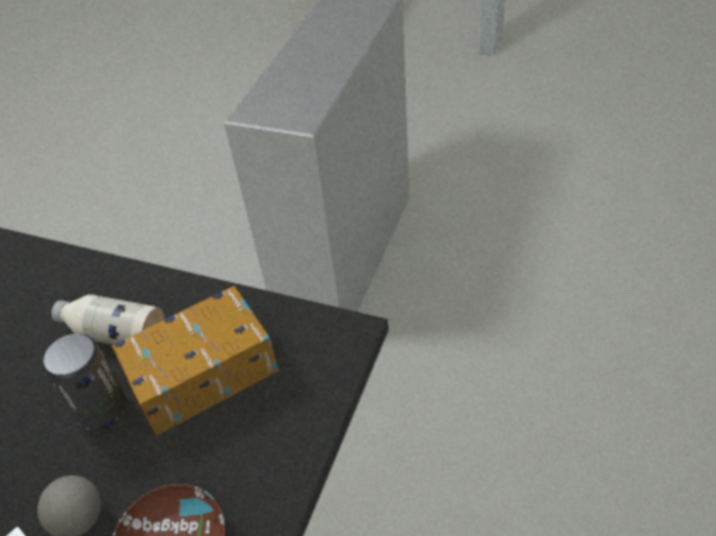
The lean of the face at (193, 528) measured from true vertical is 90 deg.
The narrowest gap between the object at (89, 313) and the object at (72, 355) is 5.1 cm.
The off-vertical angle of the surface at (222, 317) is 90 deg.
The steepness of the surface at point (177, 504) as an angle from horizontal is 35 deg.
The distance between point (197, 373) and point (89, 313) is 20.6 cm.
